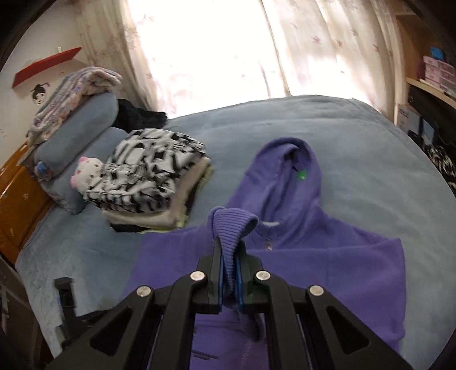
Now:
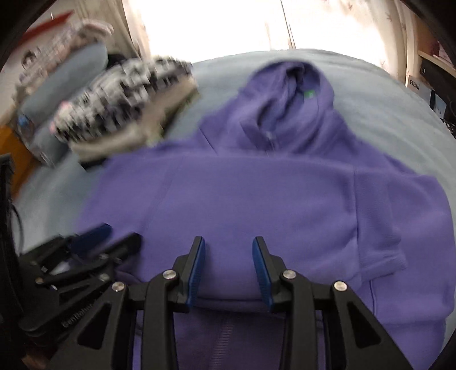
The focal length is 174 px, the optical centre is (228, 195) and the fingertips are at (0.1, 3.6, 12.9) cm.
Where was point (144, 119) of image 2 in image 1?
[173, 204]
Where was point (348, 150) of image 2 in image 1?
[324, 234]
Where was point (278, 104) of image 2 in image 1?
[277, 192]
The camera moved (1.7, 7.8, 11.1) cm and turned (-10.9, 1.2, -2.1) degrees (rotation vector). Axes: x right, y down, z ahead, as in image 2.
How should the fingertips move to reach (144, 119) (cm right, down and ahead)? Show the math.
Match in image 1: (173, 204)
Lens distortion: too large to triangulate
Depth: about 26.1 cm
Right of the camera: about -14.8 cm
Down from the camera: about -13.4 cm
From the fingertips = (right, down, depth) - fingertips = (-14.8, -13.4, 26.1) - (0.1, 3.6, 12.9) = (-14.9, -17.0, 13.2) cm
Between the fingers? no
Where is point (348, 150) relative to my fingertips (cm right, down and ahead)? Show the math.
Match in image 1: (324, 234)
Lens distortion: too large to triangulate
Depth: about 17.4 cm
Right of the camera: about 14.9 cm
Down from the camera: about -5.6 cm
From the fingertips = (right, down, depth) - fingertips = (14.9, -5.6, 17.4) - (0.1, 3.6, 12.9) = (14.8, -9.2, 4.5) cm
Between the fingers? no
